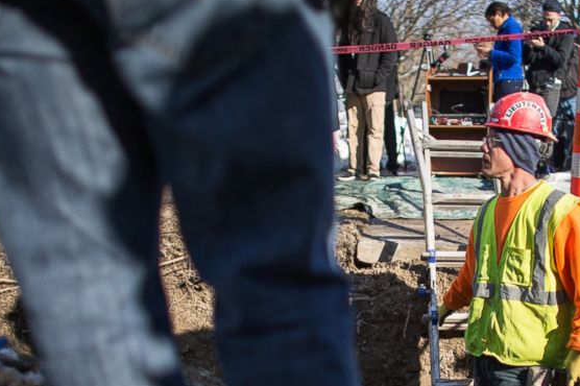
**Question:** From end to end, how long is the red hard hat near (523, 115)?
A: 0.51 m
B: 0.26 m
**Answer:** B: 0.26 m

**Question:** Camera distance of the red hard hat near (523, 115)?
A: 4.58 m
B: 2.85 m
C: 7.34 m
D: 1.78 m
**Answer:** A: 4.58 m

